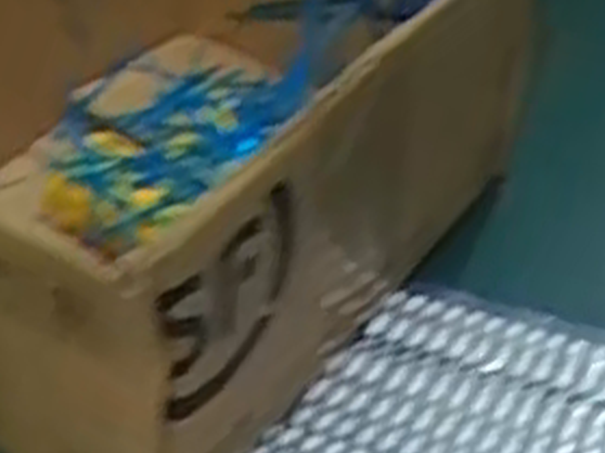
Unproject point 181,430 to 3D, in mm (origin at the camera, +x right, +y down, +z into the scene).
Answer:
(-30, 51, 337)

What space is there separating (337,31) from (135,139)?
0.310ft

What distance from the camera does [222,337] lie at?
33.1cm

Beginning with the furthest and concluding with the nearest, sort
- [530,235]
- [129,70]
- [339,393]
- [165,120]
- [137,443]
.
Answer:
1. [530,235]
2. [129,70]
3. [165,120]
4. [339,393]
5. [137,443]

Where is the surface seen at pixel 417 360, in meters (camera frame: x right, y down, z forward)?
(0.035, 0.040, 0.407)

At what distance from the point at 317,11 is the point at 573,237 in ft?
1.38

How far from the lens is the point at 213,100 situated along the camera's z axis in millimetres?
446

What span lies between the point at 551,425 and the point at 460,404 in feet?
0.09

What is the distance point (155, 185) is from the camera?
1.341 feet

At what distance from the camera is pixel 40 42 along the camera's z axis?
1.535ft

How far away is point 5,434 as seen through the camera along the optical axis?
0.37 meters

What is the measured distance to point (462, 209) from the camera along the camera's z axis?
45.3cm

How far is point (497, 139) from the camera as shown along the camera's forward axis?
458 mm

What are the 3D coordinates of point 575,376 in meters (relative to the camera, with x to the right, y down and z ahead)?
(0.080, 0.044, 0.396)

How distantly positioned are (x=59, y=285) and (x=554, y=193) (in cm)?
55.3

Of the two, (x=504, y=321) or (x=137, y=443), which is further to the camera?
(x=504, y=321)

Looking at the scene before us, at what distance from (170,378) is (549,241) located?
56.7 cm

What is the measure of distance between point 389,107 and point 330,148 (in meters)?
0.03

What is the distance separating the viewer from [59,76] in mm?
482

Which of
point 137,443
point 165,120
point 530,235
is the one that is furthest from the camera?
point 530,235

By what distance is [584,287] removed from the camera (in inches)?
35.77

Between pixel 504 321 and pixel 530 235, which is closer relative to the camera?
pixel 504 321
